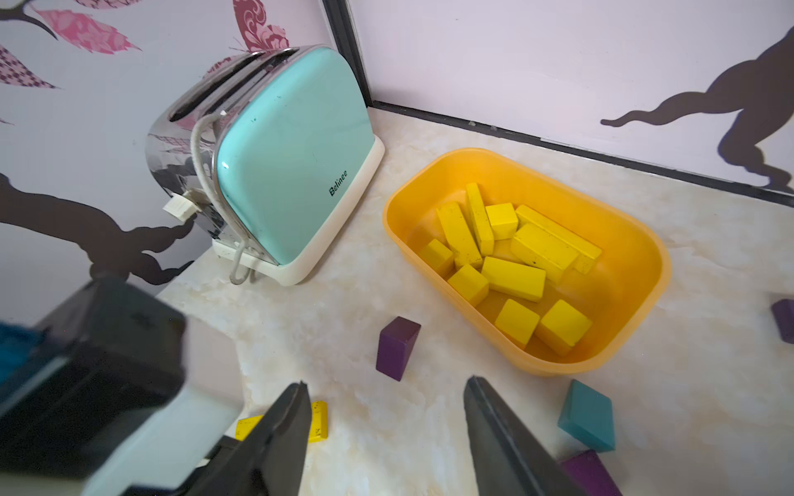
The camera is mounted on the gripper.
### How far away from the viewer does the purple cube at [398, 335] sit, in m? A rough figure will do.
Depth: 0.28 meters.

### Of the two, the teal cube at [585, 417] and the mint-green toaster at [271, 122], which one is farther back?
I'd go with the mint-green toaster.

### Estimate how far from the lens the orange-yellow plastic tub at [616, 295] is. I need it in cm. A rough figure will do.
It's 27 centimeters away.

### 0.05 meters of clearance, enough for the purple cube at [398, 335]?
yes

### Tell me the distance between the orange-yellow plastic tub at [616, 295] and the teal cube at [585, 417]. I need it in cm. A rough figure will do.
Just about 12 centimeters.

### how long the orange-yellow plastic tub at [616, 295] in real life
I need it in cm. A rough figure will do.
25 centimeters.

